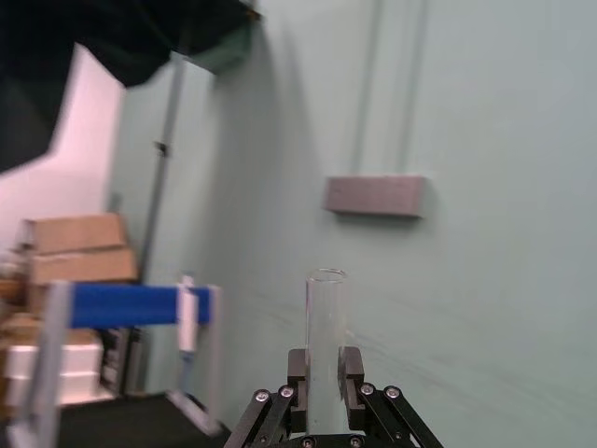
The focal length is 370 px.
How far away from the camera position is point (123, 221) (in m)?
2.15

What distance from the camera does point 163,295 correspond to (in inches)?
26.73

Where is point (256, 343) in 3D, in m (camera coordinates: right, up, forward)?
(-0.140, -0.354, 1.138)

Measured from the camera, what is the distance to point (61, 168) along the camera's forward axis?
7.604ft

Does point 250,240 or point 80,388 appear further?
point 80,388

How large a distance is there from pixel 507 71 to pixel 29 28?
125.3cm

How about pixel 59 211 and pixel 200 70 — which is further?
pixel 59 211

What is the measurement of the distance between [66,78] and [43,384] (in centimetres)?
99.1

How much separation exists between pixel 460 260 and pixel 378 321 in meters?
0.23

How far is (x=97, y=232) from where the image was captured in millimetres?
1672

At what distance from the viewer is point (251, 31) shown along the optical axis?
1.38 m

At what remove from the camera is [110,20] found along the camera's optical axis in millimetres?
1026

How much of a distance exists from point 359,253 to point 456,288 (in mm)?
250

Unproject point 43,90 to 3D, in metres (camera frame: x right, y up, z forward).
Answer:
(-0.775, 0.419, 1.089)

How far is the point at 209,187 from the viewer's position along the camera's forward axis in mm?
1462

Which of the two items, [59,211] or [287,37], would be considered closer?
[287,37]

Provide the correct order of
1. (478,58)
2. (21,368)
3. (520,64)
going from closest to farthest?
(520,64) < (478,58) < (21,368)

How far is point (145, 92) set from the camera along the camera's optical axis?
215.9 centimetres

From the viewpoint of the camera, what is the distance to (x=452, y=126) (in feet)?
2.53

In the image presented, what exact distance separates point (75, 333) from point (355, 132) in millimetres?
1465

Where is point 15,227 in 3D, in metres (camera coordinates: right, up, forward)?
(-1.729, 0.016, 2.193)

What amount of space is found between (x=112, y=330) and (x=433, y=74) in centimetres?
161.8

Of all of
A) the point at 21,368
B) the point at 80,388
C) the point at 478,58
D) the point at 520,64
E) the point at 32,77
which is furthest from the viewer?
the point at 80,388
